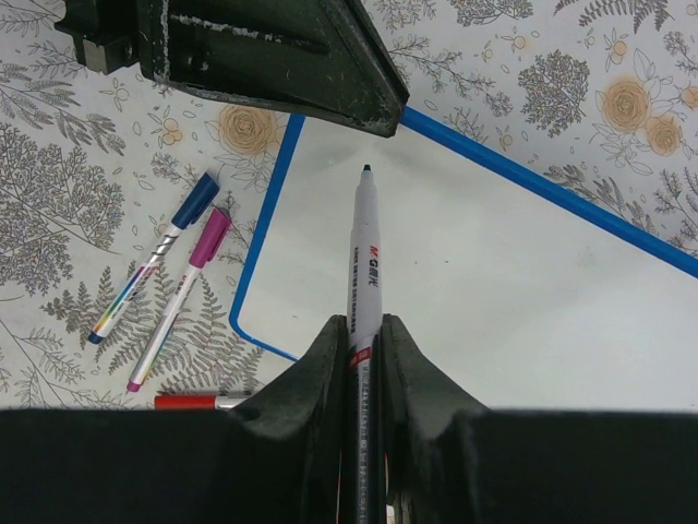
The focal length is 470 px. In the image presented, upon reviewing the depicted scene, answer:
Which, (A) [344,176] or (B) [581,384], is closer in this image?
(A) [344,176]

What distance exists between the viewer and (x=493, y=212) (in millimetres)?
190

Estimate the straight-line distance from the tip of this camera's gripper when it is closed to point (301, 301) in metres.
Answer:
0.126

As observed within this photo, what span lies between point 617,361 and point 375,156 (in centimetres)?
16.7

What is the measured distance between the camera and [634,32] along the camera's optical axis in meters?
0.353

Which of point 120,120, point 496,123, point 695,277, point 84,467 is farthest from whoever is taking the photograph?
point 496,123

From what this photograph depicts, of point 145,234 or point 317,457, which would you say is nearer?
point 317,457

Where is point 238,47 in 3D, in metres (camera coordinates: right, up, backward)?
(-0.037, 0.072, -0.160)

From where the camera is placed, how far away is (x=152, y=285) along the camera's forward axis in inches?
13.32

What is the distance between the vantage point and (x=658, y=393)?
0.809ft

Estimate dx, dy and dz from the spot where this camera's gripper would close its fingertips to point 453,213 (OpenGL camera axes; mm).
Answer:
(39, 40, -47)

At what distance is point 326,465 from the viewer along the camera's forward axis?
77 millimetres

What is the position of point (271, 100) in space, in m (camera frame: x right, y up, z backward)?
(-0.027, 0.056, -0.167)

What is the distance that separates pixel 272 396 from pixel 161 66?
124 millimetres

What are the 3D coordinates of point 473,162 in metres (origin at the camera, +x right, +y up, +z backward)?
(0.047, 0.037, -0.175)

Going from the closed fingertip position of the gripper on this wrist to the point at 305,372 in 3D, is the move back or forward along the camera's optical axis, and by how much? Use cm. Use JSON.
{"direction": "back", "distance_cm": 5.2}

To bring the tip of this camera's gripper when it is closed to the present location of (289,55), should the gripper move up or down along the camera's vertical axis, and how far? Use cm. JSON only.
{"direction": "up", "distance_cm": 8.9}

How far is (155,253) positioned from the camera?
1.079 ft

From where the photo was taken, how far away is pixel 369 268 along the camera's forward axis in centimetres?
14.0

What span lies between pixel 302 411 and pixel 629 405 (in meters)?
0.256

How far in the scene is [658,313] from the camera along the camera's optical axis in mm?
206

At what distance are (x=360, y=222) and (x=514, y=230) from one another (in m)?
0.077

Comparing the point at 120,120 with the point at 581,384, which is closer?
the point at 581,384

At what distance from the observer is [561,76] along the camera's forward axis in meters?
0.351

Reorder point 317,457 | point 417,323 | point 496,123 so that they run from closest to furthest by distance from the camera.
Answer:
point 317,457, point 417,323, point 496,123

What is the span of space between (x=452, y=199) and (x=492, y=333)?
92 millimetres

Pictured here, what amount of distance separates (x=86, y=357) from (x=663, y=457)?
1.229 feet
